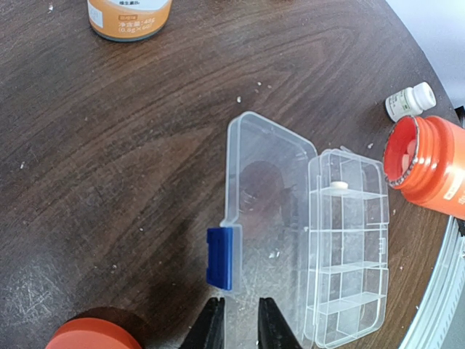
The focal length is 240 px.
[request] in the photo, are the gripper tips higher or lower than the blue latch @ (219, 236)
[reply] lower
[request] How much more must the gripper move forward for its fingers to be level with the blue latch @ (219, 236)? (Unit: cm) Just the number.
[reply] 1.3
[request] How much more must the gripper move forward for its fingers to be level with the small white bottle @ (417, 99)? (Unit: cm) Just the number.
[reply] 13.6
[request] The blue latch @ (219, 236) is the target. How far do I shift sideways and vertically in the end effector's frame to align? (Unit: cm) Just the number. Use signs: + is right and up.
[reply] (-0.9, 2.9)
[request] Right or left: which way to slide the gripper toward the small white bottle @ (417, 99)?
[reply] right
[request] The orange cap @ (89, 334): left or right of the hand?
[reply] left
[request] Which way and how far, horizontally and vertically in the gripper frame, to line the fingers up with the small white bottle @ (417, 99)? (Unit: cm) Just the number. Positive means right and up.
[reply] (16.7, 8.3)
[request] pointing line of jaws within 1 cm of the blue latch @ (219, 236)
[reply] no
